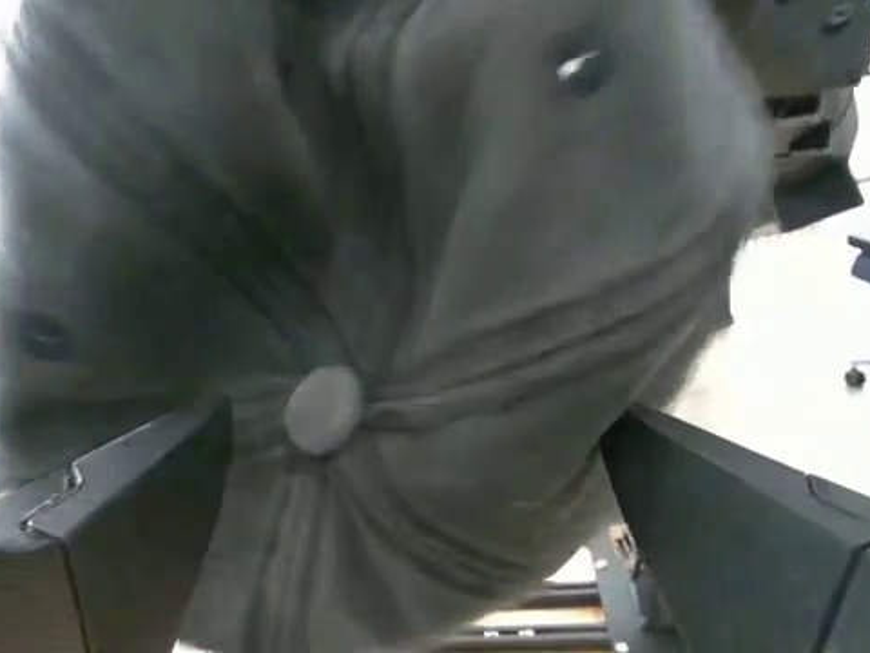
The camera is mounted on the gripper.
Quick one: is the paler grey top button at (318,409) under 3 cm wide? Yep.
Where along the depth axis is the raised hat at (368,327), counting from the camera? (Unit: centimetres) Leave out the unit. 10.4
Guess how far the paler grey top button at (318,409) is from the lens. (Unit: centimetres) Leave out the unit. 10.4
